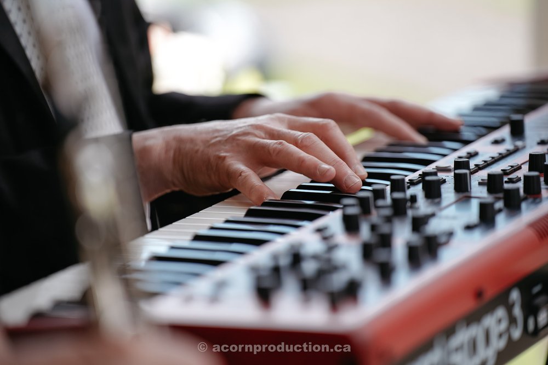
Question: How wide is the black piano key at 195,256 where the fingers would close on it in millimeters? A rough figure will do.
Answer: 11

